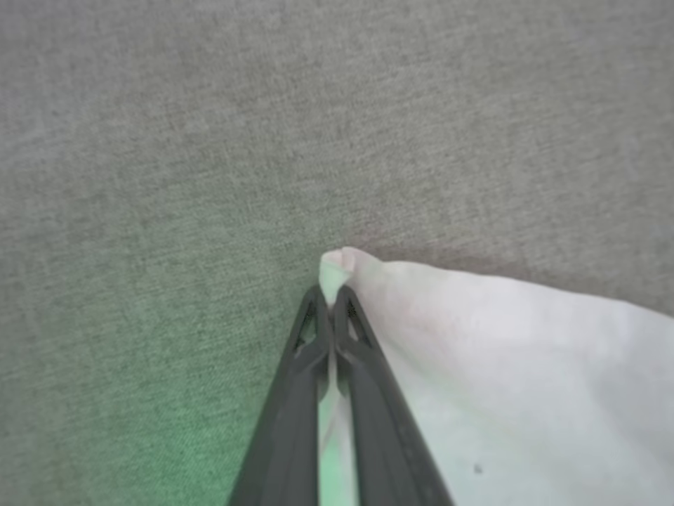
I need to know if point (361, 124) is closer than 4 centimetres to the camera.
No.

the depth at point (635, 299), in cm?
It's roughly 11.1 centimetres from the lens.

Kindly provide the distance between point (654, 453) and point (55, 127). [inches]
About 8.3 inches apart.

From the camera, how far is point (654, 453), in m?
Around 0.107 metres.

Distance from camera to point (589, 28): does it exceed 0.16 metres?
No.

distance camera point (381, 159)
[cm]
It's roughly 10.2 centimetres from the lens.

